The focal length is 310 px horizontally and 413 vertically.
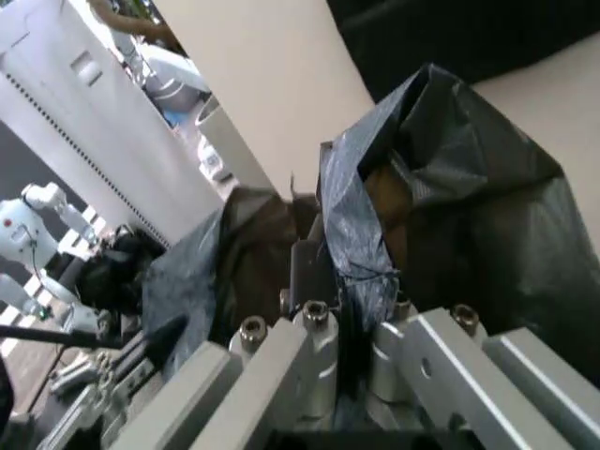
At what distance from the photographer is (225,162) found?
1.255 m

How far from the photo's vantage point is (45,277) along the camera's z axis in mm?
1918

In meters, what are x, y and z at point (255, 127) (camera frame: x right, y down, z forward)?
(-0.102, -0.185, 0.745)

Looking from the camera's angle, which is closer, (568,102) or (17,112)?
(568,102)

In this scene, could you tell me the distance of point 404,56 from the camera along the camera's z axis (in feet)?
1.412

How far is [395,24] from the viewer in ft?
1.345

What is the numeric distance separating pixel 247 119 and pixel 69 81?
2.336ft

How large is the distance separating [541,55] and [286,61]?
394 millimetres

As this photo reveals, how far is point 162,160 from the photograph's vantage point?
1.195 meters

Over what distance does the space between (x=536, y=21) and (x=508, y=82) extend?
0.098 metres

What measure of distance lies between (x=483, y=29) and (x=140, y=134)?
3.722 ft

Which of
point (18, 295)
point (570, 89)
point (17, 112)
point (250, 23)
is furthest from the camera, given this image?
point (18, 295)

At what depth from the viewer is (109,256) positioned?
1104 mm

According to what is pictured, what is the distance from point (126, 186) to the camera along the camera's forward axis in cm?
111.6

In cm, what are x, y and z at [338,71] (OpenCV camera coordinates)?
(7.4, -20.8, 53.9)

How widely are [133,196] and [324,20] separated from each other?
932mm

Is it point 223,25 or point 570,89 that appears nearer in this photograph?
point 570,89

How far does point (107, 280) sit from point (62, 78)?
1.747ft

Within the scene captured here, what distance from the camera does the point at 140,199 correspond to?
3.757ft

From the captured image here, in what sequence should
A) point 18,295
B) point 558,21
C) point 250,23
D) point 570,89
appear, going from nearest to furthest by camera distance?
point 558,21
point 570,89
point 250,23
point 18,295

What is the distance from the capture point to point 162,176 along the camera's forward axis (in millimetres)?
1195

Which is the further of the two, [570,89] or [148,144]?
[148,144]

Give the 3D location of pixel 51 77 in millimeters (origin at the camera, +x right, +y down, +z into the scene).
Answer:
(-801, -367, 977)
